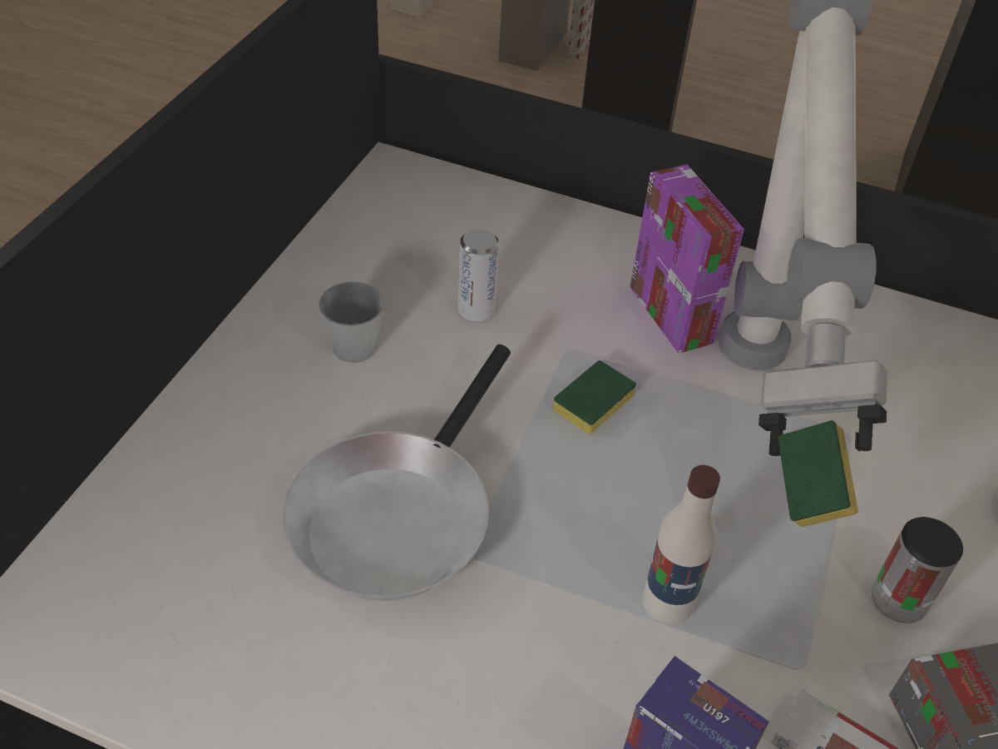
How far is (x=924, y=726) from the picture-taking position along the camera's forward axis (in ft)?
3.745

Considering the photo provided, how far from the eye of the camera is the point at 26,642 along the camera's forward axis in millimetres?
1198

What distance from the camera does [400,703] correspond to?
1.171 meters

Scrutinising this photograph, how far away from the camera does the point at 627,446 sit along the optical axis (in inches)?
56.39

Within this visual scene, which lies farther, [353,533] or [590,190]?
[590,190]

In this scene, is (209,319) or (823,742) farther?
(209,319)

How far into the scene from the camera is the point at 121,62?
11.306ft

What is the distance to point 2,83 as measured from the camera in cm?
333.4

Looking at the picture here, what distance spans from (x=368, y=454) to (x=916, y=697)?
2.234 ft

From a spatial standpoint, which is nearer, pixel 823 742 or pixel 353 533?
pixel 823 742

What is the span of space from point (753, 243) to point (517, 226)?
1.240 ft

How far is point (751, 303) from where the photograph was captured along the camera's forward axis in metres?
1.467

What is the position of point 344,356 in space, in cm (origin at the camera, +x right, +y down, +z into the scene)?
(-21.0, -2.4, 150.5)

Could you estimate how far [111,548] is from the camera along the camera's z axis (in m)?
1.287

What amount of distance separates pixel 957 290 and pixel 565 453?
702mm

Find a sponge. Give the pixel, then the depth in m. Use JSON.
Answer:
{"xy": [817, 474], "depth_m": 1.158}

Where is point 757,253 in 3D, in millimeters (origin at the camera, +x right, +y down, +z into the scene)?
(343, -161, 1465)

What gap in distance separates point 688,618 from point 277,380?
0.623 meters
